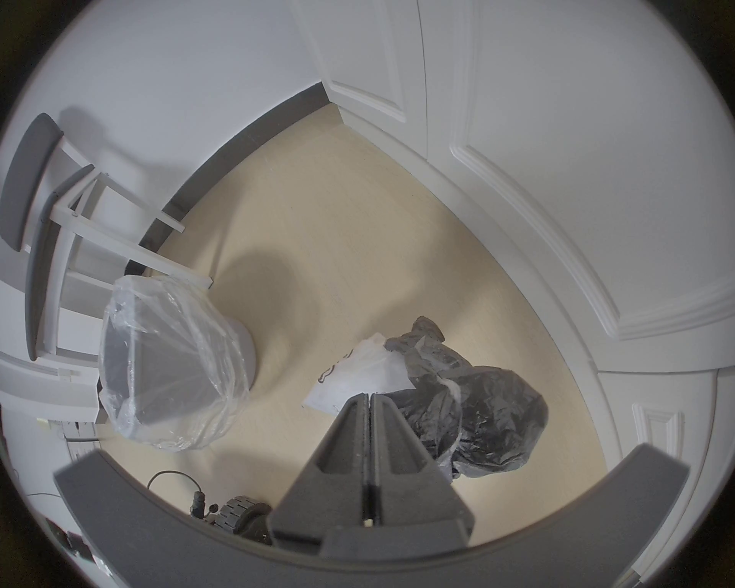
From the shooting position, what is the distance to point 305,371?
1.093ft

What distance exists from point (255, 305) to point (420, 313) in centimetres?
33.5

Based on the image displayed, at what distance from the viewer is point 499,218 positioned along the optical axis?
219mm

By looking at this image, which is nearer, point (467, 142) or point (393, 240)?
point (467, 142)

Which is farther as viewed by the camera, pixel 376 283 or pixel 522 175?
pixel 376 283

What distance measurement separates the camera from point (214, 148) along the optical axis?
48.2 centimetres

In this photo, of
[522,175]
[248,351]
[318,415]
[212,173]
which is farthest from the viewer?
[212,173]

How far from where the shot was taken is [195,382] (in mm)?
168

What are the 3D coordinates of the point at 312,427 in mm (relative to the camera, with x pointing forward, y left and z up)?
(302, 95, -233)

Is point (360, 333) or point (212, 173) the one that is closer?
point (360, 333)

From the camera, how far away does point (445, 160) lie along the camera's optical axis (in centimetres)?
24.3

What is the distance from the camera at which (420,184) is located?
380 millimetres

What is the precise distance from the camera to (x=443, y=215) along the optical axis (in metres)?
0.35

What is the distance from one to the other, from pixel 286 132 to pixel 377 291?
70.2 cm

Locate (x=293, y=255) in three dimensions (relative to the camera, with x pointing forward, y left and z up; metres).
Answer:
(0.400, 0.156, 0.082)

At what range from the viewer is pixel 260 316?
0.38m

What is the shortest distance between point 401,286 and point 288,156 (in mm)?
538

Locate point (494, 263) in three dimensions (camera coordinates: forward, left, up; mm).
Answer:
(307, -223, 54)

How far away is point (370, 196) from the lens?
39.7 centimetres

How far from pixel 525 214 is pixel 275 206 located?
51.4 centimetres

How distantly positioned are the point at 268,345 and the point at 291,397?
0.367 feet

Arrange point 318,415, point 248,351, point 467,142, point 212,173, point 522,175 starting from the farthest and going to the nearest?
1. point 212,173
2. point 248,351
3. point 318,415
4. point 467,142
5. point 522,175

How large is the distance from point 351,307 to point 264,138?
727 millimetres
